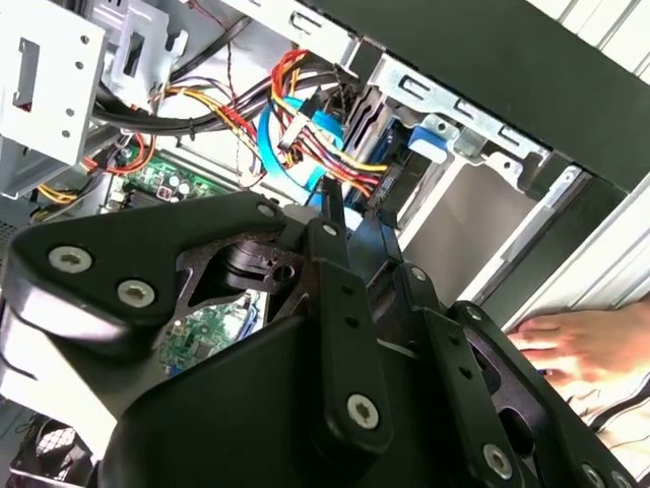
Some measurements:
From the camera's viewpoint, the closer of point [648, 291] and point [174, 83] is point [174, 83].
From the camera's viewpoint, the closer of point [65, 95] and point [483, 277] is point [65, 95].
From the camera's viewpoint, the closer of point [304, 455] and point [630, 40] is point [304, 455].
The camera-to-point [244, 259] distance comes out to eleven centimetres.
